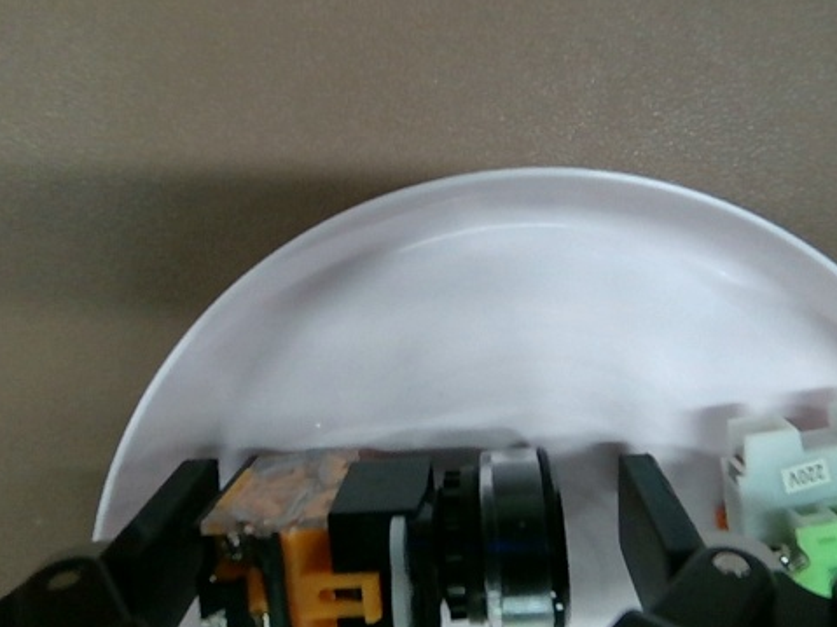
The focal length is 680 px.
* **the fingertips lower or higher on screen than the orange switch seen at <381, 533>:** higher
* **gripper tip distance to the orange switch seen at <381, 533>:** 1.8 inches
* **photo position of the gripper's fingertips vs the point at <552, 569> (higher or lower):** higher
